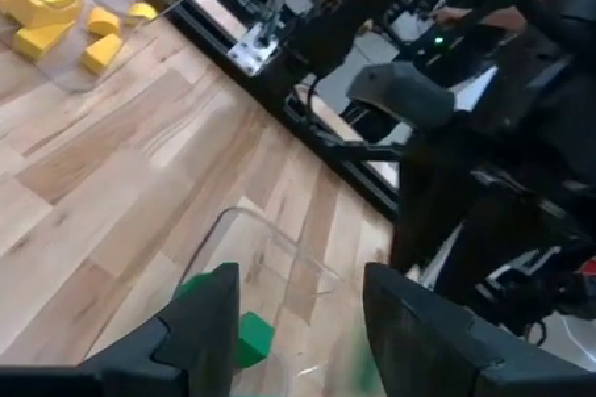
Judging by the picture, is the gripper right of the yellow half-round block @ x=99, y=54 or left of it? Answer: right
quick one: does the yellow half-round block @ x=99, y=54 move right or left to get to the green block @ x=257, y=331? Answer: right
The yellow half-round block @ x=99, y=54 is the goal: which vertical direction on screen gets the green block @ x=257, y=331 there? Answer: up
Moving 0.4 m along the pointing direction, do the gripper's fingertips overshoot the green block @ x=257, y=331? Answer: Yes
